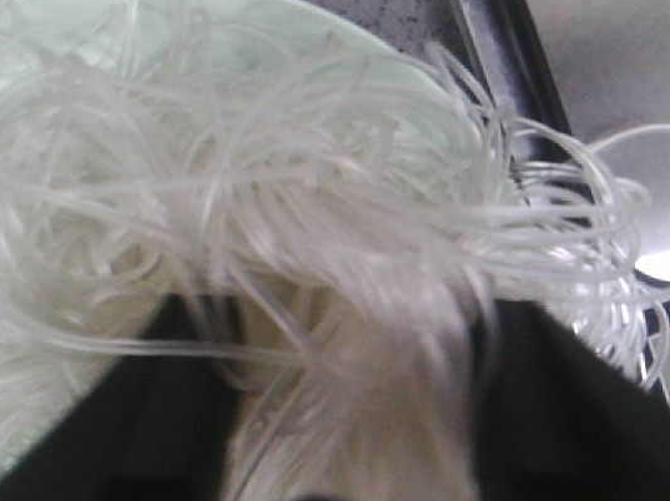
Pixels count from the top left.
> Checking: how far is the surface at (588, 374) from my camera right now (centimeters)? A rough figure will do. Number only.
9
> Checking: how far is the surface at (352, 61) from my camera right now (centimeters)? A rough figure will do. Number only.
14
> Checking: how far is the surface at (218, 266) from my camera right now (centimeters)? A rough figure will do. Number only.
11
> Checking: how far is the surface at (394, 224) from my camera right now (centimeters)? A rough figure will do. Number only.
11
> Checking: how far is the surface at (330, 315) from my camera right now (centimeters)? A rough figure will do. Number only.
11
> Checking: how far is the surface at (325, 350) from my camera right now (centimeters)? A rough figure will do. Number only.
10
